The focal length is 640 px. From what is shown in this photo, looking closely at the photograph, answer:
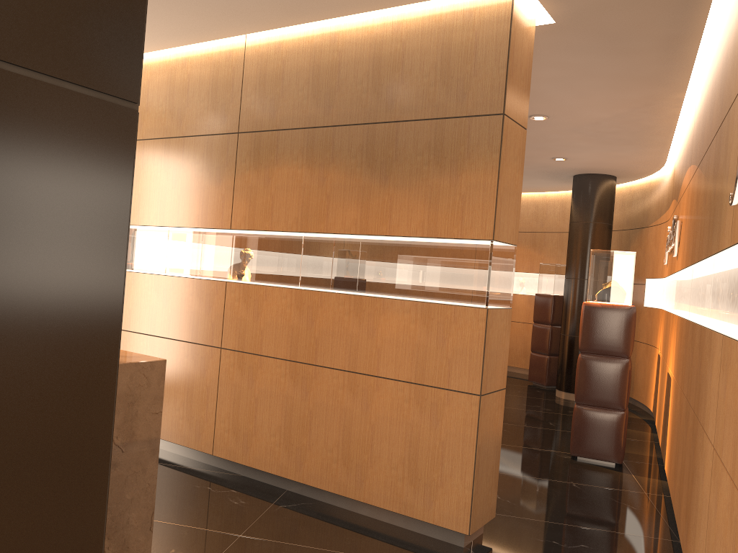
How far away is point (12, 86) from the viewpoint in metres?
0.78

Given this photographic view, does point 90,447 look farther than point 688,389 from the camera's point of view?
No

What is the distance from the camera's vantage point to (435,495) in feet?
12.8

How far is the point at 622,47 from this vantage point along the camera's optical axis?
14.6ft

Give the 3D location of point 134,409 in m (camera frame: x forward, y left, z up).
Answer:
(2.68, 0.98, -0.56)

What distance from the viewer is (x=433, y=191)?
3.99 m

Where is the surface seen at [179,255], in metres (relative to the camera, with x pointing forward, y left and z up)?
(5.23, 1.55, 0.17)

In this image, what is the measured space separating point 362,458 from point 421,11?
9.56 feet

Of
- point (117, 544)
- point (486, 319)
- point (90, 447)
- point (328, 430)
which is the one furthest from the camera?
point (328, 430)

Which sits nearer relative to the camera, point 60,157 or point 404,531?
point 60,157

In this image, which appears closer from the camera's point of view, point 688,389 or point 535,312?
point 688,389

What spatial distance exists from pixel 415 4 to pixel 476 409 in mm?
2580

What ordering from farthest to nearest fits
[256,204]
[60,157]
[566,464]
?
[566,464] > [256,204] > [60,157]

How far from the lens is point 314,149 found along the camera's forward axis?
4509 mm

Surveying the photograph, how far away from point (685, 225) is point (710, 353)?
8.73ft

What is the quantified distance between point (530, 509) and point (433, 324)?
1.70 metres

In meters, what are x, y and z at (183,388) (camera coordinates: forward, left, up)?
(5.13, 1.49, -0.90)

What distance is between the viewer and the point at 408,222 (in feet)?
13.4

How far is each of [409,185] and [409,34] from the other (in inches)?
38.6

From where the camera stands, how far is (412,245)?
13.3ft

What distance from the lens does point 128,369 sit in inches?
104

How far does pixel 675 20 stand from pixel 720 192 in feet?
4.12

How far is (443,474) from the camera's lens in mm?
3870
